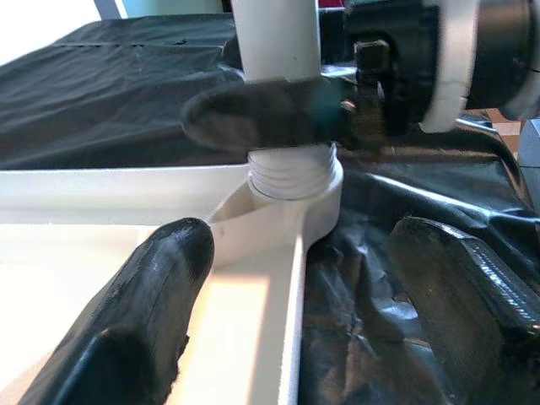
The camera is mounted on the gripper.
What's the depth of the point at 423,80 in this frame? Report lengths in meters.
0.128
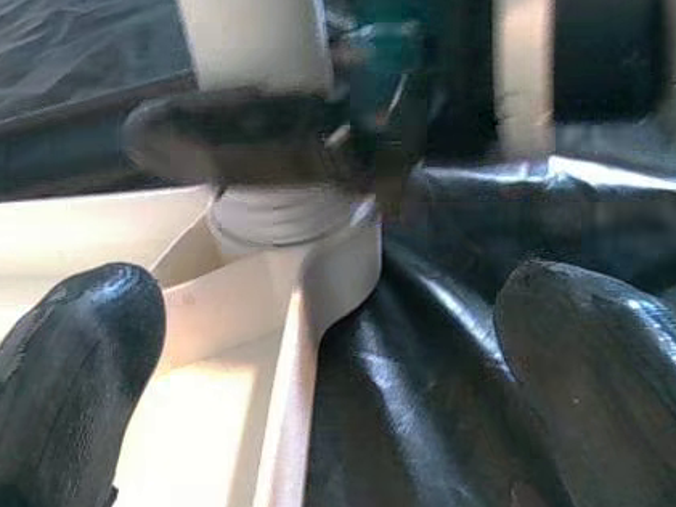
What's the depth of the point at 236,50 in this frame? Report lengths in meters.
0.162
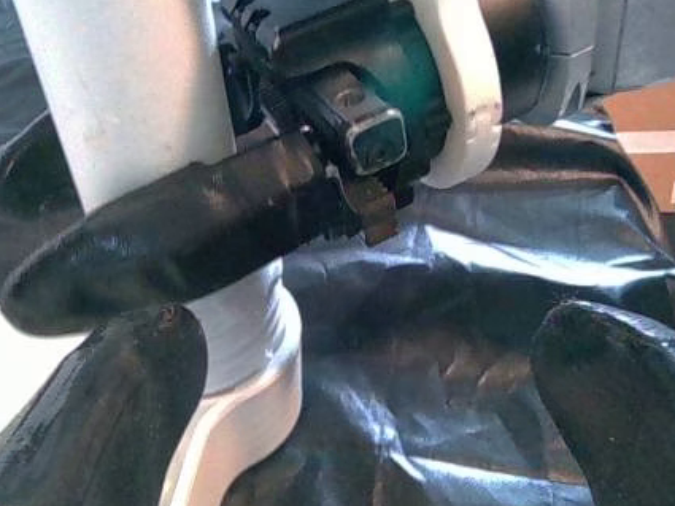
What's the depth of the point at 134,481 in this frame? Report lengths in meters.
0.074
